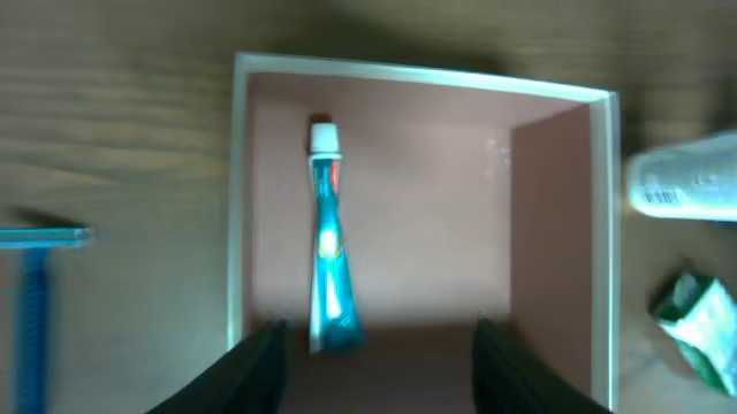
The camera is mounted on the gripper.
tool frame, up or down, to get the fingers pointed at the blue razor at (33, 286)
down
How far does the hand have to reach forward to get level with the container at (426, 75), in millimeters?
about 121 millimeters
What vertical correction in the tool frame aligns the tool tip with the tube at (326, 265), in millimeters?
down 73 millimeters
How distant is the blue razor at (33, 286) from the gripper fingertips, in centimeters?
about 23.4 centimeters
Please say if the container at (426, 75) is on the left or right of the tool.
right
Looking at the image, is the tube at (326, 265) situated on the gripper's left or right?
left
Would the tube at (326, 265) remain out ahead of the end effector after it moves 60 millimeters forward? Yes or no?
yes
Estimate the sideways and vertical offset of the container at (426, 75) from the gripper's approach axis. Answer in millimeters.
right 28 millimeters, up 50 millimeters
